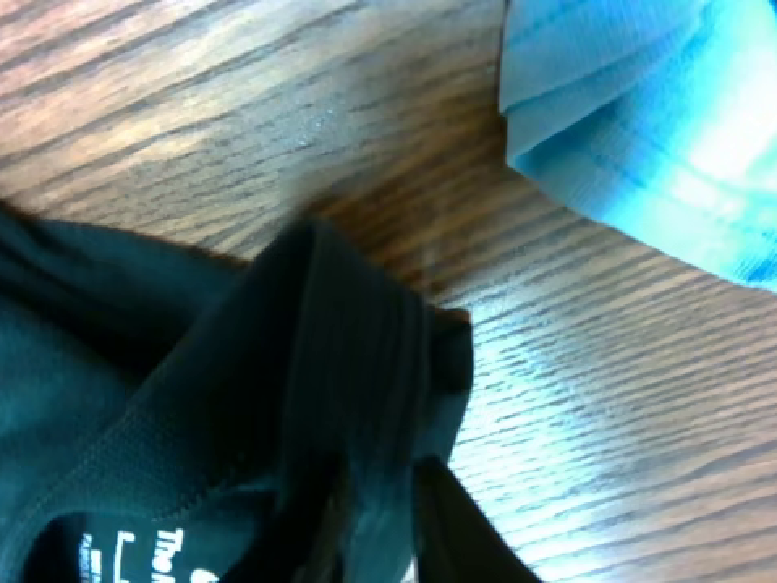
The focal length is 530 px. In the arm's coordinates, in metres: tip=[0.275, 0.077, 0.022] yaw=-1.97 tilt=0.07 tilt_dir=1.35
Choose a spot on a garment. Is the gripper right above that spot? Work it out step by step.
Garment: at (50, 405)
Going straight down, the gripper lands at: (382, 443)
Gap right in the image ≈ -0.077 m
Gap up in the image ≈ -0.004 m
Image right, in the arm's axes = (cos(yaw), sin(yaw)) = (cos(-1.97), sin(-1.97)) = (-0.389, -0.921)
Image up, in the arm's axes = (-sin(yaw), cos(yaw)) = (0.921, -0.389)
Move = gap right · image right + gap up · image up = -0.077 · (-0.389, -0.921) + (-0.004) · (0.921, -0.389) = (0.026, 0.072) m
New position = tip + move = (0.275, 0.077) + (0.026, 0.072) = (0.301, 0.149) m
Length of the move = √(0.026² + 0.072²) = 0.077 m
Lined up (within 0.02 m)? 0.077 ≥ 0.02, so no
